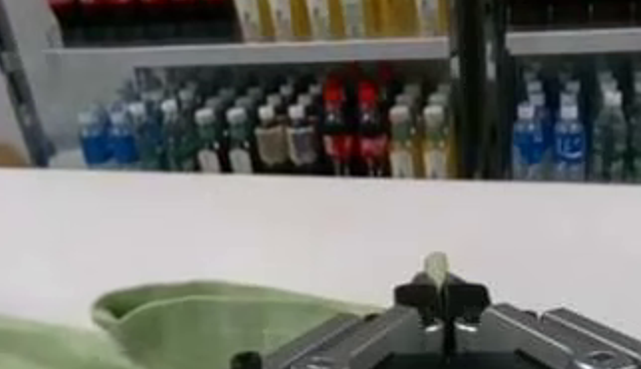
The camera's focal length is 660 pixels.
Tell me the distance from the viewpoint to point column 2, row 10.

145.5 cm.

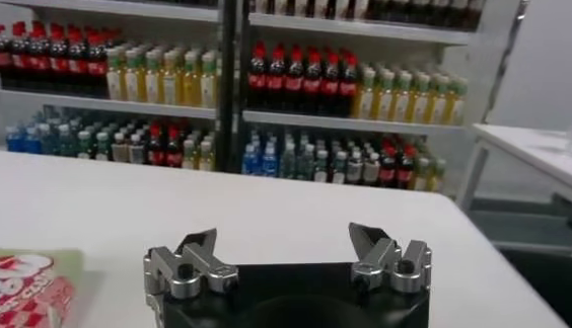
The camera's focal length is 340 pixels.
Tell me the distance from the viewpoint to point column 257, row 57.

127.1 cm.

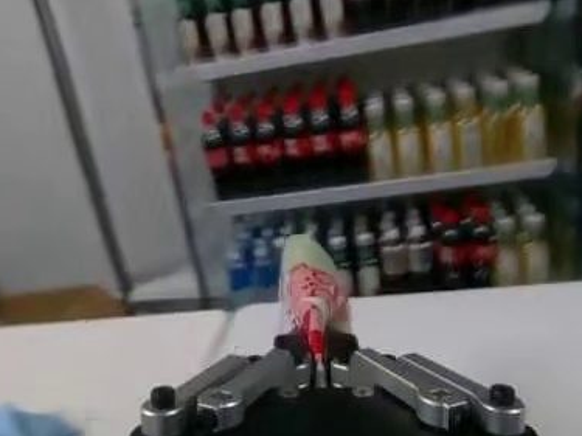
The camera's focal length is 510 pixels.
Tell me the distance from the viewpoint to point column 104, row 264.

222.9 cm.

